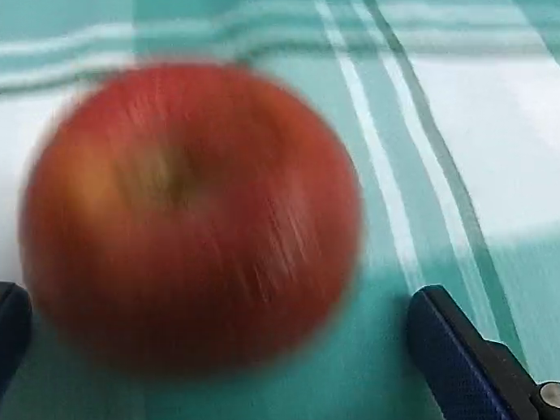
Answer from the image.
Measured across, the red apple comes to 6 cm.
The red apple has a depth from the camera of 8 cm.
